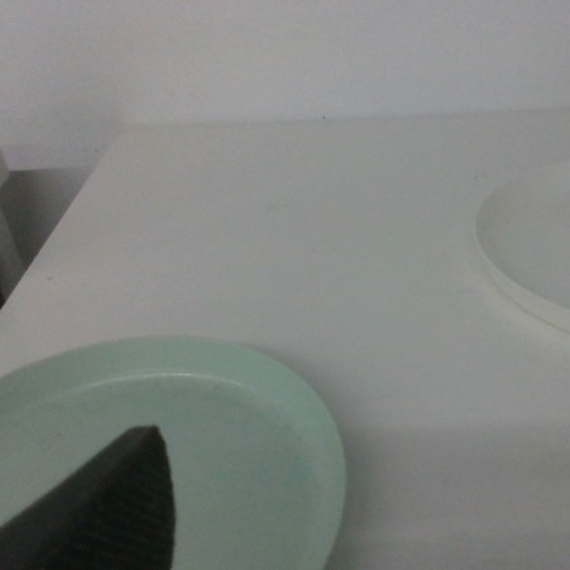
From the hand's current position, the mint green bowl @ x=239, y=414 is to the left.
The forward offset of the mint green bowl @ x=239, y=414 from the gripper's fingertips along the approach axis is 7.4 inches.
